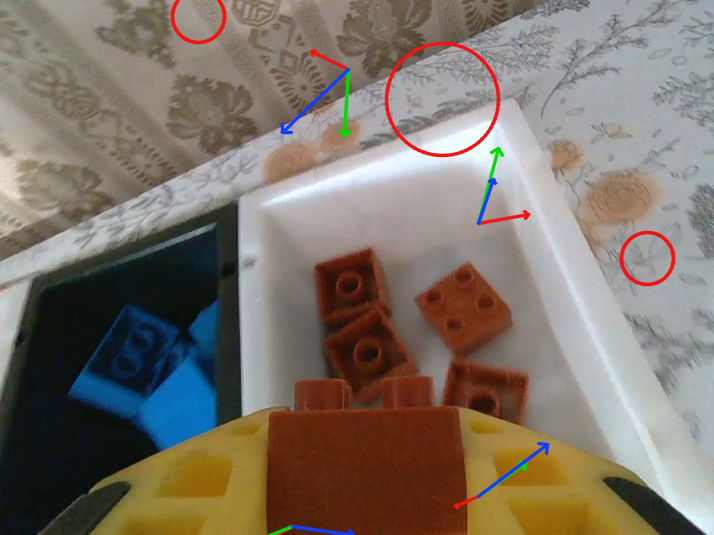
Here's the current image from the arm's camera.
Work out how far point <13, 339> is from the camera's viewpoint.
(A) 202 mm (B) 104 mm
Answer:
A
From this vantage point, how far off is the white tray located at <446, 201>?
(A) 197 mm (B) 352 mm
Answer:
A
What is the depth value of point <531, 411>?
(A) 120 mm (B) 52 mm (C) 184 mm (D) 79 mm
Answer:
C
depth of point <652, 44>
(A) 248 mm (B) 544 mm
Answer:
A
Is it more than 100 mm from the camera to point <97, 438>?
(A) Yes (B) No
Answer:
A
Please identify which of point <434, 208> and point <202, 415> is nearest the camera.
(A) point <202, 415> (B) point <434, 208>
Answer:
A
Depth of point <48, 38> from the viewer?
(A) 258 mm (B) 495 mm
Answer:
A
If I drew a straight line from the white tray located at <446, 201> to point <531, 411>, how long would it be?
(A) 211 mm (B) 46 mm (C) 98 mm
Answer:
C
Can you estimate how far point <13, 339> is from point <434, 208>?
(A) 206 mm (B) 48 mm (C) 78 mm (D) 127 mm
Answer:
A
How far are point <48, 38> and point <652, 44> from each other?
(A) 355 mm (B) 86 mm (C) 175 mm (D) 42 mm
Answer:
A
